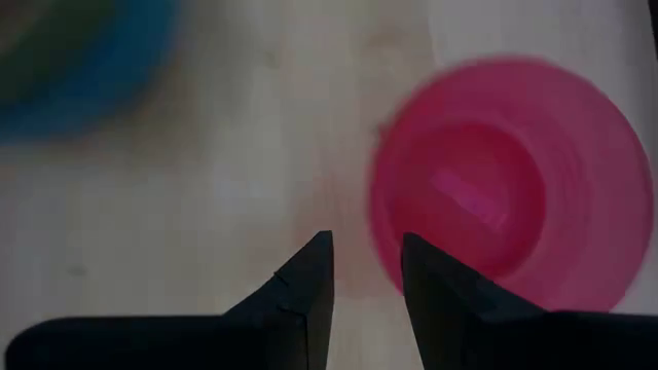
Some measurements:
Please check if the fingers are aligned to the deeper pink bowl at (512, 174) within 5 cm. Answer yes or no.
no
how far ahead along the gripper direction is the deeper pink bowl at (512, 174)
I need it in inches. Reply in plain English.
For the fingertips to be even with the deeper pink bowl at (512, 174), the arm must advance 3.0 in.
